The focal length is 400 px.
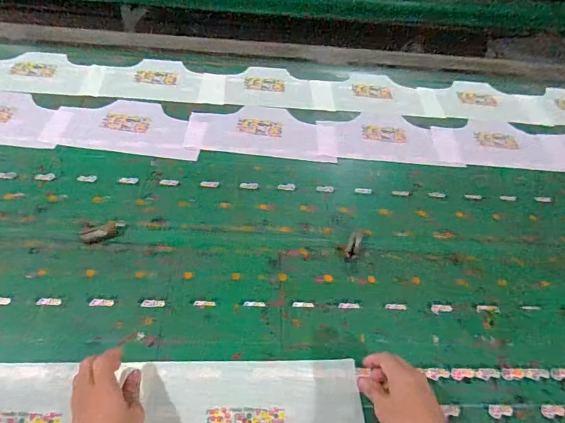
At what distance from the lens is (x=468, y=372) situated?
59.5cm

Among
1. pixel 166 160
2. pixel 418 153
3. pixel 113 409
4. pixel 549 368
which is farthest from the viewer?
pixel 418 153

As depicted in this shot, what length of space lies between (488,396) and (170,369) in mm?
443

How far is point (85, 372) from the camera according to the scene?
1.529ft

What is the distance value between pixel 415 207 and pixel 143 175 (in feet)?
1.74

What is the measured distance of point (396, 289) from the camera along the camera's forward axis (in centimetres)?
67.5

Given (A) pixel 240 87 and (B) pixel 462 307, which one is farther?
(A) pixel 240 87

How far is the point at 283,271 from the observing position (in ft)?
2.20

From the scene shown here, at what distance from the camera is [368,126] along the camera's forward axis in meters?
0.92

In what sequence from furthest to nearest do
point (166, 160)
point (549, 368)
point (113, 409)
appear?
point (166, 160) → point (549, 368) → point (113, 409)

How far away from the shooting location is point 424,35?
1.52 m

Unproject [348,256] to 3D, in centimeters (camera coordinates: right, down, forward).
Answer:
(11.3, 7.7, 70.0)

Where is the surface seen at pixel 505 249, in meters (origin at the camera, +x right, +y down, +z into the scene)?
(0.405, 0.068, 0.749)

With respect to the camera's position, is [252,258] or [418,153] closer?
[252,258]

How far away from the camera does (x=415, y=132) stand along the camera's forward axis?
0.93 meters

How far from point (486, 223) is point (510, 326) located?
0.658 ft

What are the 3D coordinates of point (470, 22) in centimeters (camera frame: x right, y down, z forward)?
(69.1, -69.7, 151.2)

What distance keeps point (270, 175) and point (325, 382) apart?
0.40 meters

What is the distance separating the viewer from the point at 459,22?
1506mm

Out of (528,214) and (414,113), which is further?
(414,113)

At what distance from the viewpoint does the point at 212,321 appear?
0.61m

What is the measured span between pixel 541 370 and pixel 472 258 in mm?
200

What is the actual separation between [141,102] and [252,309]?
0.55 metres
